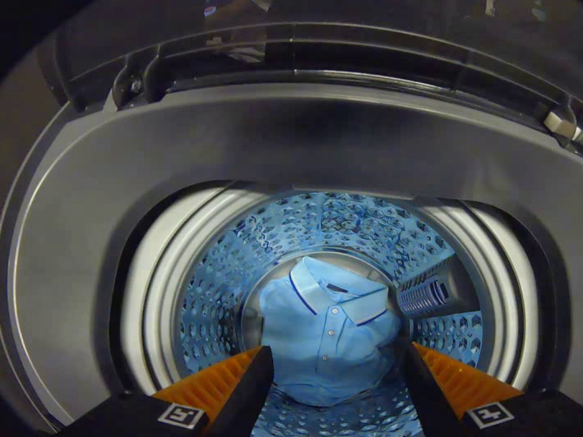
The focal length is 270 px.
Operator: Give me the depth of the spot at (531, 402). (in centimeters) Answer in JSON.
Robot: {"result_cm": 4.0}
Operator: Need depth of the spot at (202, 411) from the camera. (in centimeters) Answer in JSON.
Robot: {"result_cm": 6.7}
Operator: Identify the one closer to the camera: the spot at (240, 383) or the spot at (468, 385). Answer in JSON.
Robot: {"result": "spot at (468, 385)"}
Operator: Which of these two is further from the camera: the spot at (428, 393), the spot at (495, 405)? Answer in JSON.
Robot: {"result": "spot at (428, 393)"}
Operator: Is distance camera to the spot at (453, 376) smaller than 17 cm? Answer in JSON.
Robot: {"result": true}
